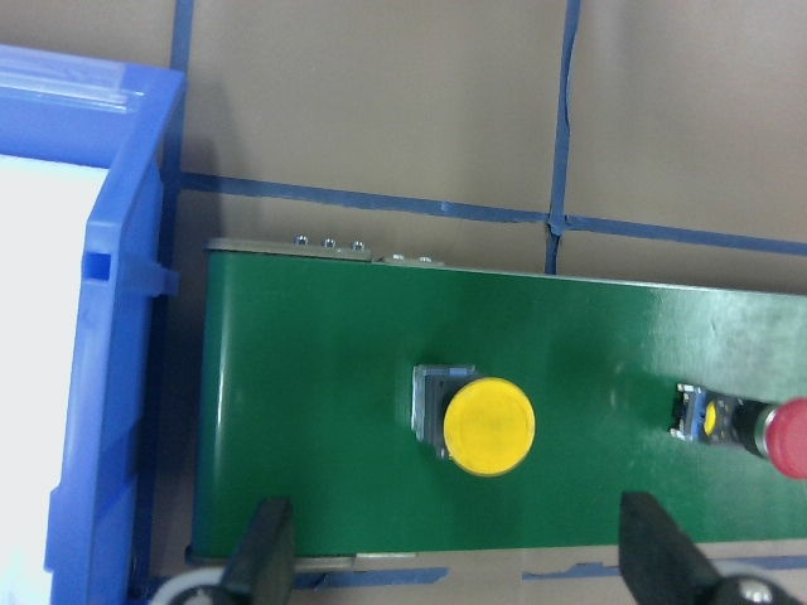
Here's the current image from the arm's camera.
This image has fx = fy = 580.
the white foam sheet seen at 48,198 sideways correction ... Left by 20 cm.
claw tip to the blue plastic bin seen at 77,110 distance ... 25 cm.
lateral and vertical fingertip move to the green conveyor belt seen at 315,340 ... Left by 6 cm, up by 3 cm.
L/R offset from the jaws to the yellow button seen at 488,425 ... Right by 2 cm.
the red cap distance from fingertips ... 22 cm.
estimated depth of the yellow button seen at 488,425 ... 25 cm.
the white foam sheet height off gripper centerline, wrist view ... Up by 10 cm.
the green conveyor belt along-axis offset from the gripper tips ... 13 cm.
